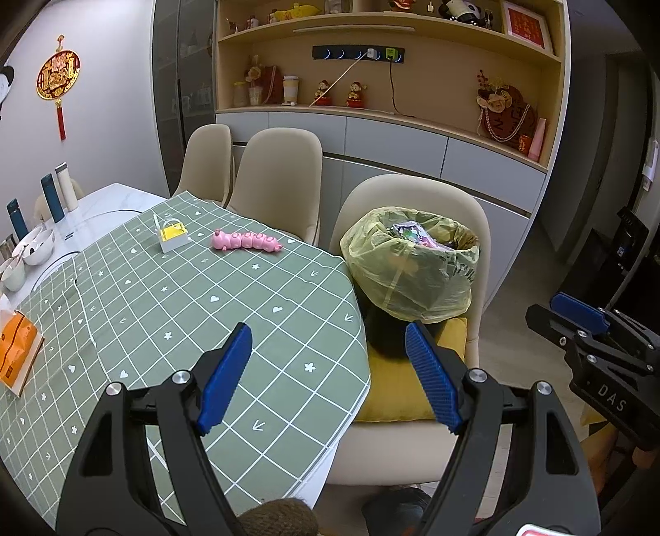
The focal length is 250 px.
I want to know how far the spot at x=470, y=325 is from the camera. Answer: 58.5 cm.
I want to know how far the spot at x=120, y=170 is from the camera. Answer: 139.6 cm.
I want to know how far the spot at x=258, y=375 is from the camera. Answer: 28.5 cm.
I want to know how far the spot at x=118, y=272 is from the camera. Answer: 40.3 cm.
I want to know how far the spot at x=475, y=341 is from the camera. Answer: 58.3 cm.
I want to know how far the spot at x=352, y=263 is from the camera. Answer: 43.5 cm.
